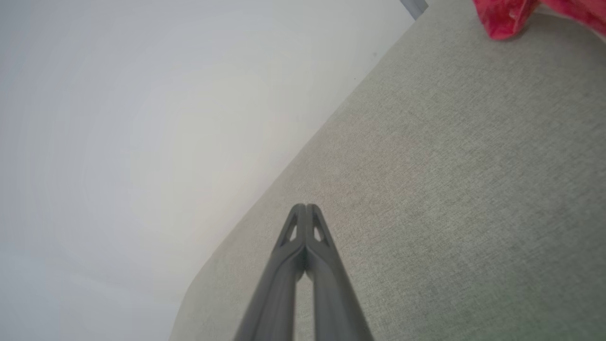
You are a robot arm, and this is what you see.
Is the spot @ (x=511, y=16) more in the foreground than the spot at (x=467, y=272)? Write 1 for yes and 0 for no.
0

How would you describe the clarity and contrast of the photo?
hazy and low contrast

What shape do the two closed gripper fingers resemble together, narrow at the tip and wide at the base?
triangle

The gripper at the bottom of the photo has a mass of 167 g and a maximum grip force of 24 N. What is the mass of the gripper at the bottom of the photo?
167 g

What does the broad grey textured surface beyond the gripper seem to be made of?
woven fabric or carpet

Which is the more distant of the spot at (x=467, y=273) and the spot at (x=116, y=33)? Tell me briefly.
the spot at (x=116, y=33)

